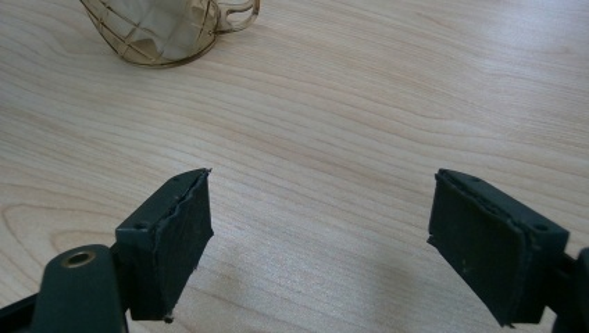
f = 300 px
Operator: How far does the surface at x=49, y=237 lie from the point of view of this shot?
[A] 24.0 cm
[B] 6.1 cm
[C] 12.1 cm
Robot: C
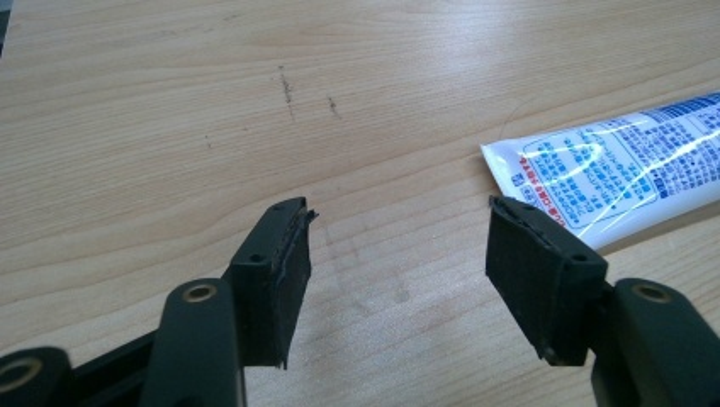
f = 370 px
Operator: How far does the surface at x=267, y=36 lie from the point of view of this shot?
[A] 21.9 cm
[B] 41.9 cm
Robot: A
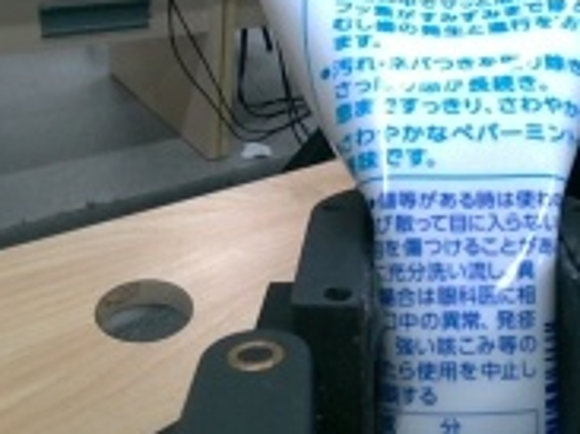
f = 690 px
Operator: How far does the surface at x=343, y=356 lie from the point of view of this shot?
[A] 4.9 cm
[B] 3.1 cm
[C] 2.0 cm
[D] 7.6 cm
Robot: D
